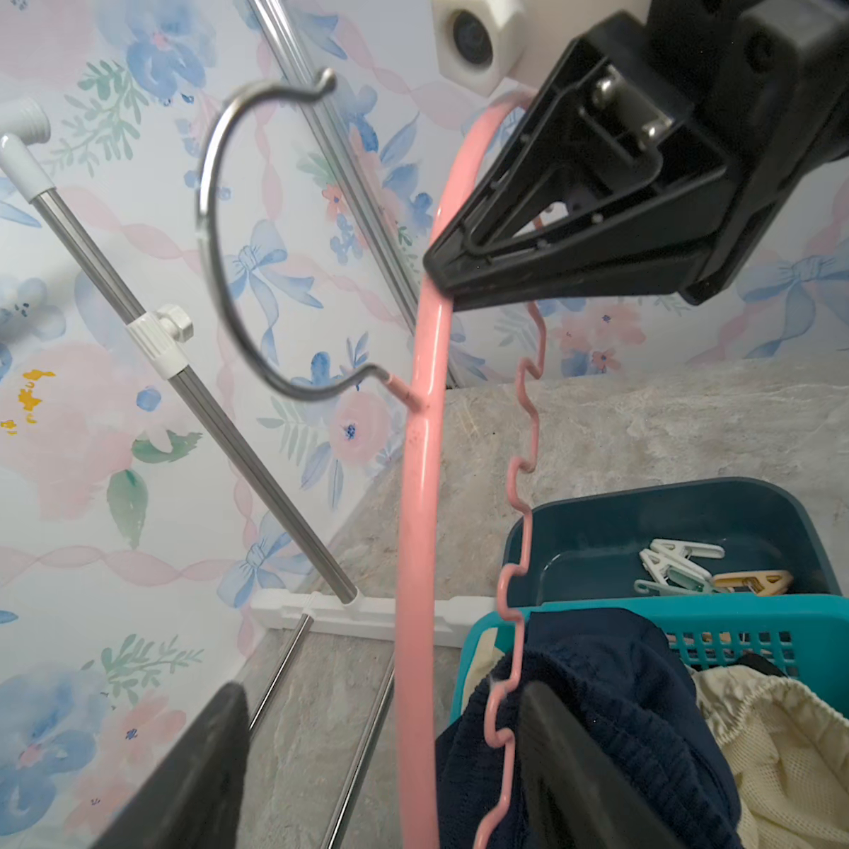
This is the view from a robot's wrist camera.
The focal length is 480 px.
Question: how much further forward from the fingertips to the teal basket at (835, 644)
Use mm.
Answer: 133

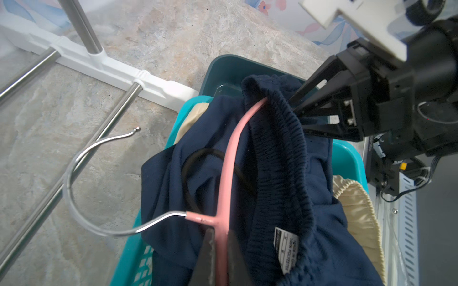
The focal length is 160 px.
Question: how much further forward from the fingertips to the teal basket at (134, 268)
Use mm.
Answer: 18

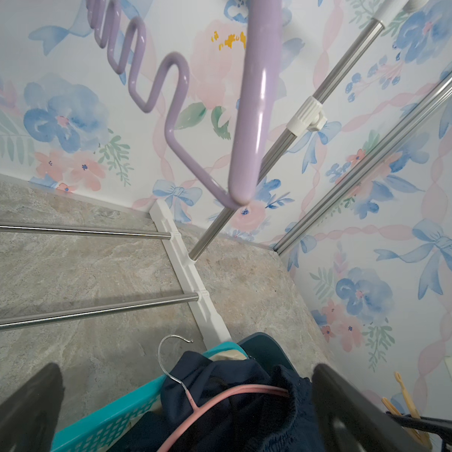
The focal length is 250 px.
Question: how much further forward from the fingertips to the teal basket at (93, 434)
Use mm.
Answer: 73

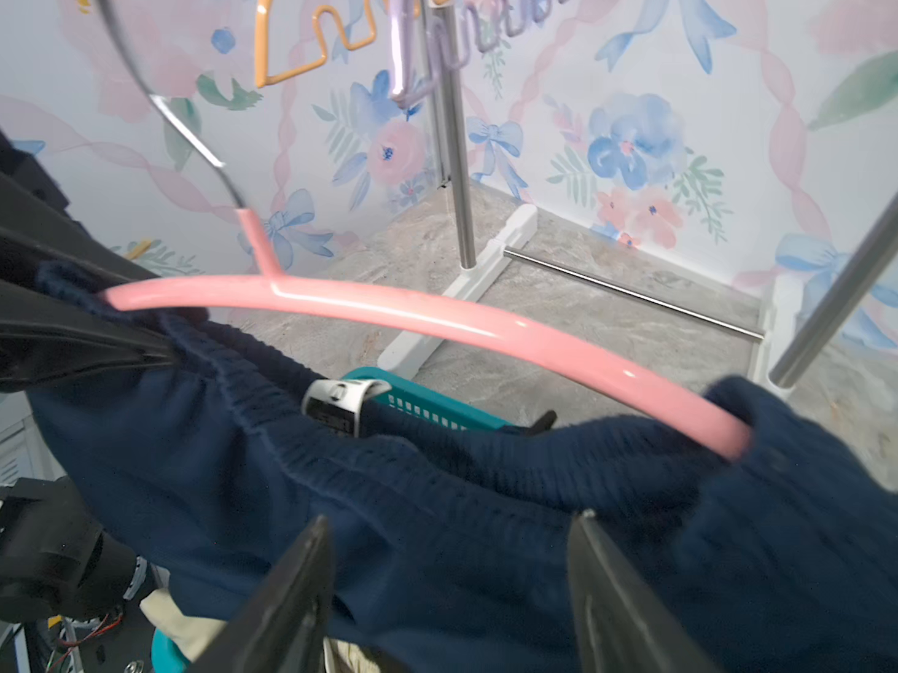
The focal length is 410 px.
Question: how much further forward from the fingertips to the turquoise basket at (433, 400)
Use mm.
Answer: 259

